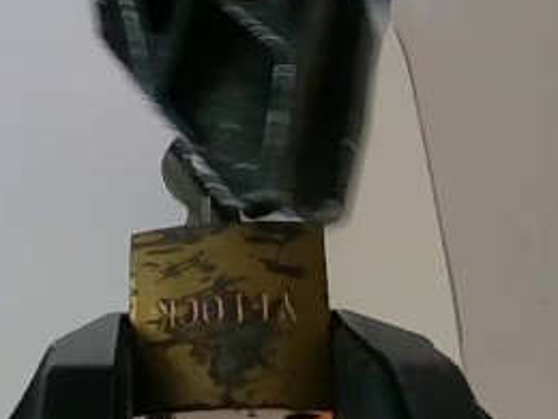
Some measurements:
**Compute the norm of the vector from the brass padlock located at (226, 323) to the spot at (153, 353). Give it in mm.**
9

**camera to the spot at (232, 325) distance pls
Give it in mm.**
96

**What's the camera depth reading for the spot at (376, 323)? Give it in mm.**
98

